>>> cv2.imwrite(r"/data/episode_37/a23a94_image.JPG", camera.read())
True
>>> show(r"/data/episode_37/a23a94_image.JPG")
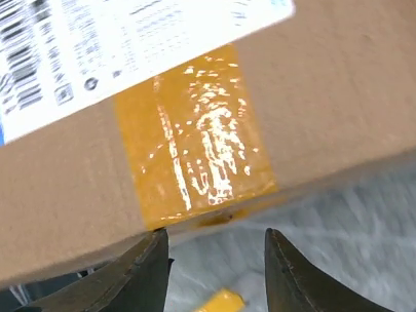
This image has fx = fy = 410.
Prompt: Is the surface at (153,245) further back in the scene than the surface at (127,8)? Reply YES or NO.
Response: NO.

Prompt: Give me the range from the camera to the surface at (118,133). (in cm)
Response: Somewhere near 14.5 centimeters.

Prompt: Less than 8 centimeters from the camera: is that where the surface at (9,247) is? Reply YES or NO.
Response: NO.

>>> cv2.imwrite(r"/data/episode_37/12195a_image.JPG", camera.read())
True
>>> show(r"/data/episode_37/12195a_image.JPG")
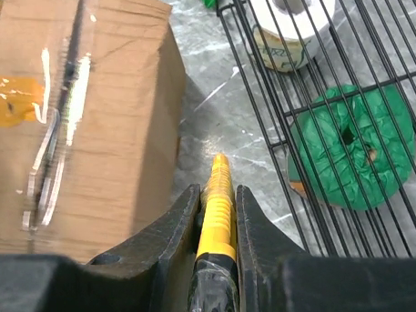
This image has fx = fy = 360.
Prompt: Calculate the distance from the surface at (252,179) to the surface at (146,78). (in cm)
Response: ~21.2 centimeters

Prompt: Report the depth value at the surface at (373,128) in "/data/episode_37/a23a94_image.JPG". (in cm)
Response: The depth is 12.7 centimeters.

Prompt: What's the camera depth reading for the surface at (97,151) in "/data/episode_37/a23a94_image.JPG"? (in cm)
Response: I'd estimate 14.7 centimeters.

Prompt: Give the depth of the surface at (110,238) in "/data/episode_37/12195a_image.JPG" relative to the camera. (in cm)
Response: Maybe 29.4 centimeters.

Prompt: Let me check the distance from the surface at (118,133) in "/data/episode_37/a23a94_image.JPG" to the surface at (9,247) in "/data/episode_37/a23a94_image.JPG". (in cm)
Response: Just about 6.3 centimeters.

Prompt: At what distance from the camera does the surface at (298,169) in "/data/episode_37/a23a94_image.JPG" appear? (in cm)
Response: Roughly 12.9 centimeters from the viewpoint.

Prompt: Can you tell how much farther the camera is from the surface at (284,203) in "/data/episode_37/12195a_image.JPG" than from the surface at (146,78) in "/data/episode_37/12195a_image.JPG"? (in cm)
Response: 14.0 centimeters behind.

